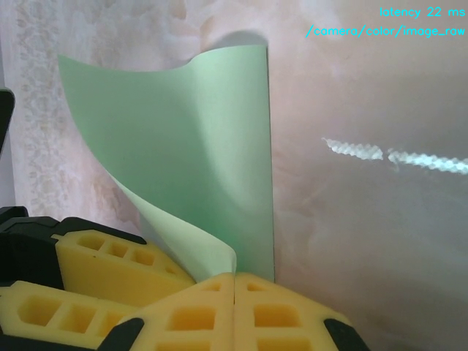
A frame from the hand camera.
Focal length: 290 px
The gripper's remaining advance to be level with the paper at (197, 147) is 35 millimetres.
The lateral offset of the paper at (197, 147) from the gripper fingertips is 14 millimetres left.
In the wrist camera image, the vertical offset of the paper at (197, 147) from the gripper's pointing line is 35 millimetres up.
